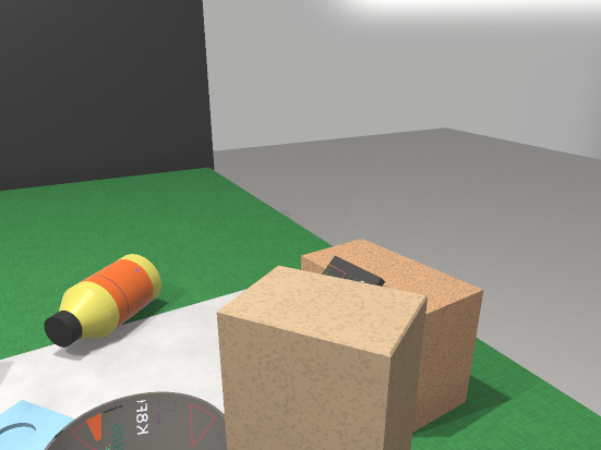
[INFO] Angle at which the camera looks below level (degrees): 19
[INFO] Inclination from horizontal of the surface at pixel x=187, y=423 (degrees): 59
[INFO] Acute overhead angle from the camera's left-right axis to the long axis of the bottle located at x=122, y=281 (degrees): 71
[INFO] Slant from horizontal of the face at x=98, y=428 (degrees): 60
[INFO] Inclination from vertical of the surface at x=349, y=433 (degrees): 0
